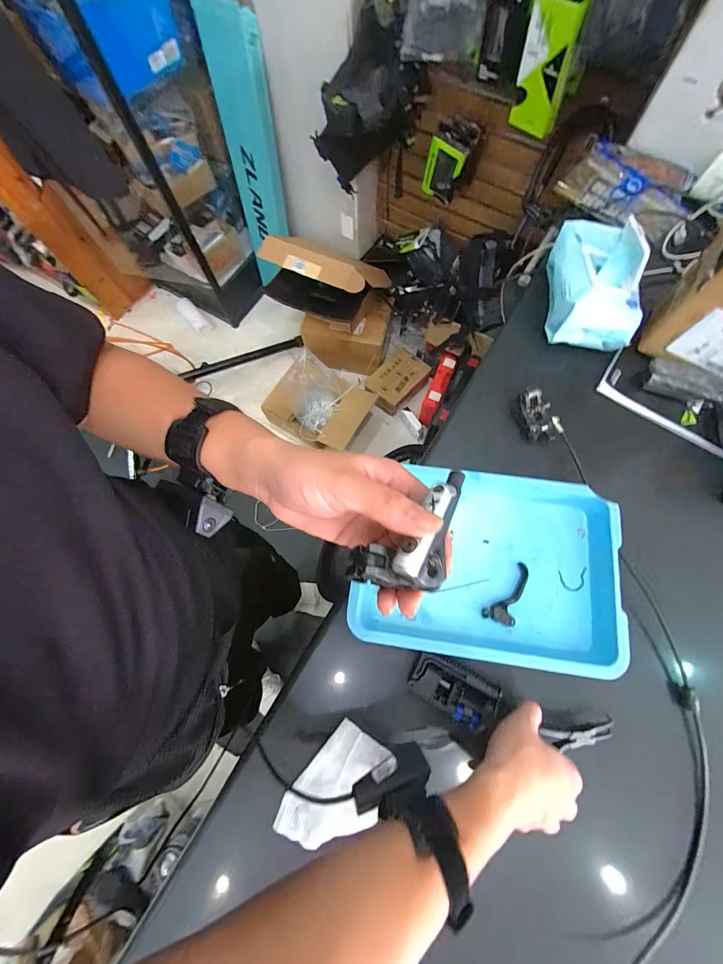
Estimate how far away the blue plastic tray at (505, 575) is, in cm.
44.5
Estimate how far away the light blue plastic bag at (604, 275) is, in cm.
52.0
